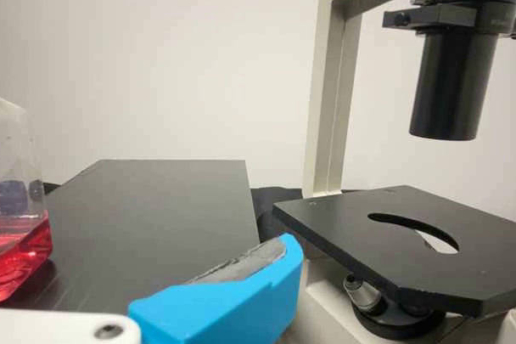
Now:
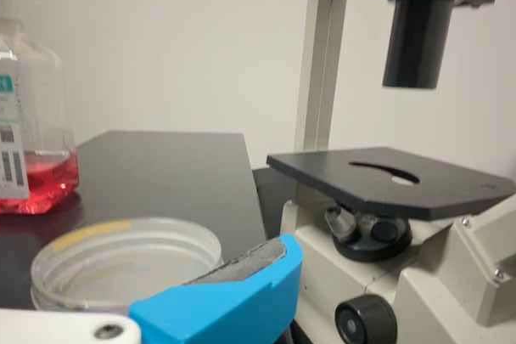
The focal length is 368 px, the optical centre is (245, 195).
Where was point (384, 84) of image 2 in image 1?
[412, 132]
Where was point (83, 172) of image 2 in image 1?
[63, 226]
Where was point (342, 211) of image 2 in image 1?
[365, 283]
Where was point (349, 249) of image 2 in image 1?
[372, 321]
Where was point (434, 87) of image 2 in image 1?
[473, 136]
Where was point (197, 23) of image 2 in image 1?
[195, 41]
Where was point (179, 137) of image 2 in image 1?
[175, 169]
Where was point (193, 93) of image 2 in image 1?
[192, 113]
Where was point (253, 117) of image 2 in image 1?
[254, 137]
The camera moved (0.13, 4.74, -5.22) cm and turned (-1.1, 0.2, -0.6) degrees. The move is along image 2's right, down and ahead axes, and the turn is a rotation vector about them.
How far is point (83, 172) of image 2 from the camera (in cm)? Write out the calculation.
Match in image 1: (63, 226)
Lens distortion: small
Without the rotation = (63, 226) rotated by (1.1, -0.2, 0.6) degrees = (61, 217)
Shift in y = 217 - 172 = 45 px
Pixels from centre = 217 - 195 = 22 px
Depth = (focal length * move down - pixels from centre * move ahead) / shift = (368 * 4.74 - 22 * (-5.22)) / 45 = (1744.32 - (-114.84)) / 45 = 1859.16 / 45 = 41.3 cm
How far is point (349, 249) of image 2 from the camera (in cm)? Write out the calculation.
Match in image 1: (372, 321)
Lens distortion: small
Without the rotation = (372, 321) rotated by (1.1, -0.2, 0.6) degrees = (368, 314)
Shift in y = 314 - 249 = 65 px
Pixels from centre = 314 - 195 = 119 px
Depth = (focal length * move down - pixels from centre * move ahead) / shift = (368 * 4.74 - 119 * (-5.22)) / 65 = (1744.32 - (-621.18)) / 65 = 2365.5 / 65 = 36.4 cm
